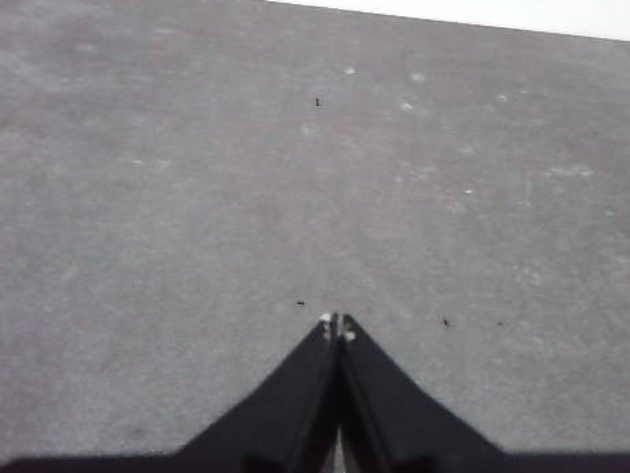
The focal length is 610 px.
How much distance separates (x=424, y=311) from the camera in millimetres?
313

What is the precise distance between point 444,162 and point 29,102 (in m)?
0.305

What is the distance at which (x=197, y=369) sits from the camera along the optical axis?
0.887ft

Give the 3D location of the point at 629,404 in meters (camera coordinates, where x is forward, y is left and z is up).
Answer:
(0.276, -0.141, -0.075)

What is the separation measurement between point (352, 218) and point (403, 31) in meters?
0.389

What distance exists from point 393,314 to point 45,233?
189mm

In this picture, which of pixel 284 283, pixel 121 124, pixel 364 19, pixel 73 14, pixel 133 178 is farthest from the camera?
pixel 364 19

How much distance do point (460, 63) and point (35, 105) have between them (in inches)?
15.65

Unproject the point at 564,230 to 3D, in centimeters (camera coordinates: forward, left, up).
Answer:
(38.7, -15.8, 0.4)

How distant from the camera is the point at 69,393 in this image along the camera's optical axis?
0.255m

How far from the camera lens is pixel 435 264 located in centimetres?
34.5

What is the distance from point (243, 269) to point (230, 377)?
0.072 m

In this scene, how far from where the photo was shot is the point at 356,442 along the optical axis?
0.102 m

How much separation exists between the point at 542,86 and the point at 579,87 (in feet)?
0.130

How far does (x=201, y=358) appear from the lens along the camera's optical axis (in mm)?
276

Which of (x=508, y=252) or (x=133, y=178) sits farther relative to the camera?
(x=133, y=178)

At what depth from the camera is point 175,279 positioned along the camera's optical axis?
31.6 centimetres

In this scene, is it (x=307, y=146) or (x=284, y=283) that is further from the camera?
(x=307, y=146)

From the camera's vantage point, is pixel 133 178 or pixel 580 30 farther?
pixel 580 30

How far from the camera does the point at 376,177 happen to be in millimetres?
417

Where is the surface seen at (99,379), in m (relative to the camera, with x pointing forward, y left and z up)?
(0.262, 0.089, -0.059)

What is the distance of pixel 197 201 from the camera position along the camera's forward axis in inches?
14.68

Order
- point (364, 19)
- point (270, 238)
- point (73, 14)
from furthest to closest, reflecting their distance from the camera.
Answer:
point (364, 19), point (73, 14), point (270, 238)
